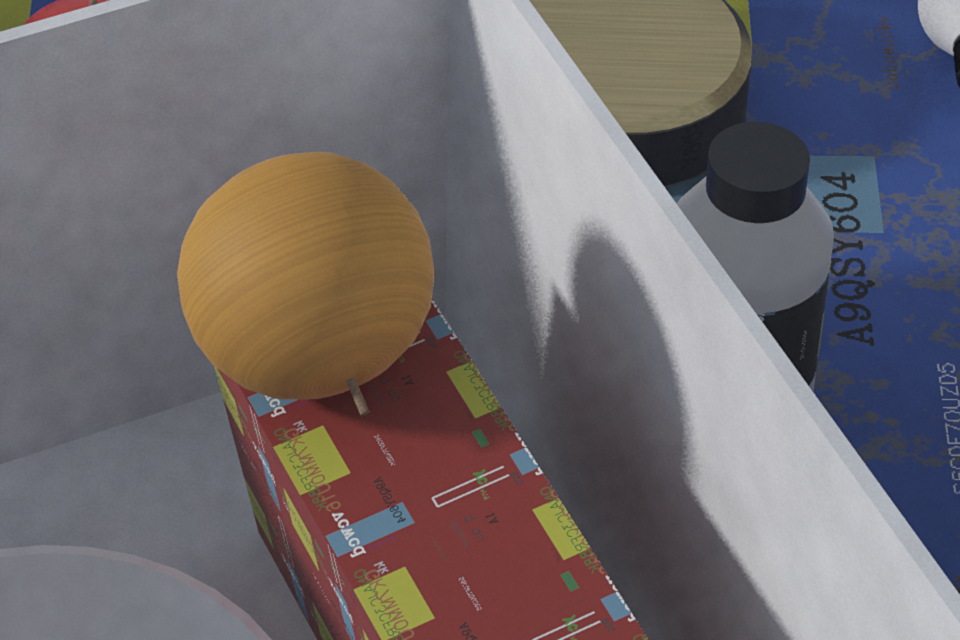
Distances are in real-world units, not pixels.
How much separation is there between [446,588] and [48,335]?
0.190 metres

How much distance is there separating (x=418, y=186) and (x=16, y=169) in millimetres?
137

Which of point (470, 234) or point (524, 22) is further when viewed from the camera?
point (470, 234)

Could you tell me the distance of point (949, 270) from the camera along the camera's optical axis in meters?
1.066

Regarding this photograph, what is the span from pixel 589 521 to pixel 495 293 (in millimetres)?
76

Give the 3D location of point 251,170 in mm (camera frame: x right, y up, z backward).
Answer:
(-60, 39, -852)

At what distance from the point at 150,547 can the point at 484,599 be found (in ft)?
0.573

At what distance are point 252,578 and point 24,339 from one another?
99 mm

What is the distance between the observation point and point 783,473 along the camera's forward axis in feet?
2.687

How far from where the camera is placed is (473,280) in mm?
1004

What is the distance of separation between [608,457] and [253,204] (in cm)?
15.5

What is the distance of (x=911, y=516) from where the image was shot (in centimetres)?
99.2

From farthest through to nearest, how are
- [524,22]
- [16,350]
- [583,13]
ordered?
[583,13], [16,350], [524,22]

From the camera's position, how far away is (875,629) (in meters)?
0.795

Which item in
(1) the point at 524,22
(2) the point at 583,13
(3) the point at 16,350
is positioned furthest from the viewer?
(2) the point at 583,13

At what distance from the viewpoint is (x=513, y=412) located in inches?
39.67

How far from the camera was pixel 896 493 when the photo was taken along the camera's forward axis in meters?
0.999

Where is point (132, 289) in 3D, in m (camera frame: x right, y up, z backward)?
(-0.104, 0.009, -0.970)

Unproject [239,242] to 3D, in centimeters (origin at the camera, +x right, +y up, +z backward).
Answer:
(-6.2, 2.0, -83.6)

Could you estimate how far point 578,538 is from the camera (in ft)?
2.762

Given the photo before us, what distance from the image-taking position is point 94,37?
895mm

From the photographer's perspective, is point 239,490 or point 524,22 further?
point 239,490
